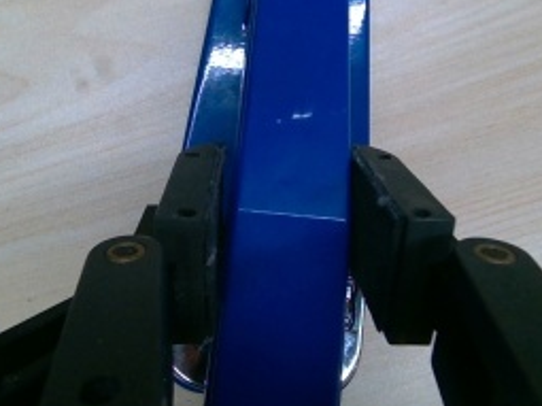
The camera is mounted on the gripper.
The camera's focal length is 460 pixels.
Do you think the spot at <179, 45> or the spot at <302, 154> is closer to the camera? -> The spot at <302, 154>.
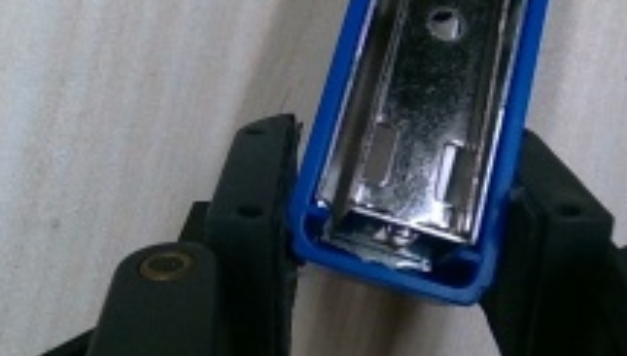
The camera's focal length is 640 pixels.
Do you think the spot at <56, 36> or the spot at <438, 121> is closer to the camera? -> The spot at <438, 121>.
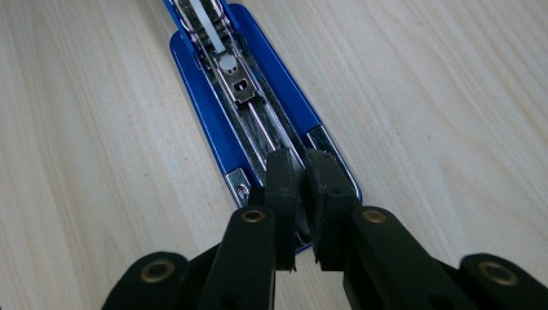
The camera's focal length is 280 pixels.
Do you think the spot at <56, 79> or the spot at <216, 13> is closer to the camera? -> The spot at <216, 13>.
